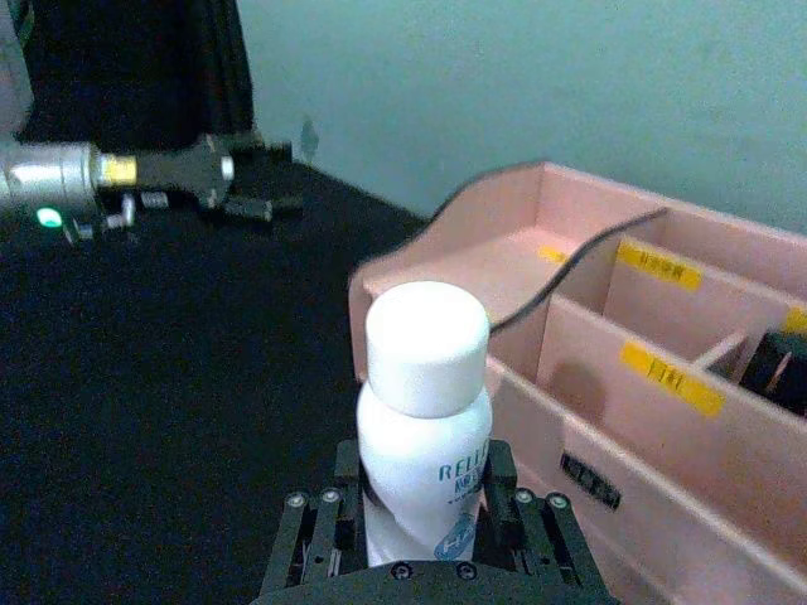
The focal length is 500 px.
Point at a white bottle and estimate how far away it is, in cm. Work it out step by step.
Position in the image: (424, 416)
Endpoints: (358, 425), (491, 421)
Size in pixels = sqrt((491 - 358)^2 + (425 - 421)^2) = 133 px
Physical size: about 3.7 cm
Depth = focal length * physical size / size in pixels = 500 * 3.7 / 133 = 13.9 cm
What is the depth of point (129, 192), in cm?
36.8
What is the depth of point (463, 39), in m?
0.517
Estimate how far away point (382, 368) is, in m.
0.126
